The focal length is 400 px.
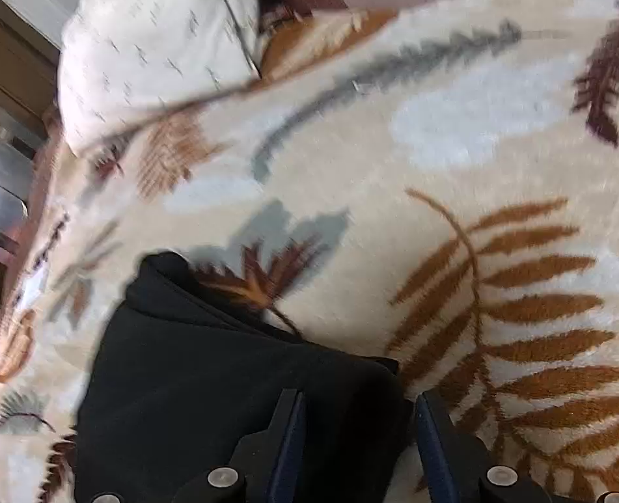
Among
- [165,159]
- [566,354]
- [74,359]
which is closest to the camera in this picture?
[566,354]

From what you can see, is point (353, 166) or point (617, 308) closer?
point (617, 308)

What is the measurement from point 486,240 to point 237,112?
0.919 ft

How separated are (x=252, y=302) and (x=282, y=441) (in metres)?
0.146

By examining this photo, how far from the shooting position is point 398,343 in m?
0.174

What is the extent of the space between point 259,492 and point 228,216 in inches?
9.21

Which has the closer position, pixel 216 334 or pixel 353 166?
pixel 216 334

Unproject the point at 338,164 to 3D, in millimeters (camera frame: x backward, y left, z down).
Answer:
(-252, -18, -56)

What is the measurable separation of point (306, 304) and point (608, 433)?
0.519ft

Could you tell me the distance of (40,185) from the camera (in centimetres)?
63.2

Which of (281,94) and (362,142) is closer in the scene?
(362,142)

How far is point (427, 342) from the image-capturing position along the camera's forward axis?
6.55 inches

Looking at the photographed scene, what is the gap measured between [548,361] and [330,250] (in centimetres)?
12.7

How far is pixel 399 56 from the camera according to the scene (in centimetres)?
28.5

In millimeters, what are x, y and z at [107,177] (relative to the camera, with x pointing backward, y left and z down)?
(-491, 276, -105)

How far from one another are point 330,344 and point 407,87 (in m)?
0.183

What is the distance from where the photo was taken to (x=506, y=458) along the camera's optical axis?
0.405 feet

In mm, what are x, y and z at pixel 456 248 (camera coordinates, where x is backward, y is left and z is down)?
(-180, -69, -2)

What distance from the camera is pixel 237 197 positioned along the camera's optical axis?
0.964 feet

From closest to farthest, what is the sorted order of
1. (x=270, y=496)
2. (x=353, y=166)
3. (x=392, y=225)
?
(x=270, y=496)
(x=392, y=225)
(x=353, y=166)

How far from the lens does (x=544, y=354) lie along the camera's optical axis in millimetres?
135

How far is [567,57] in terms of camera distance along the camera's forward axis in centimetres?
19.8

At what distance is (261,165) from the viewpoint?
298 mm
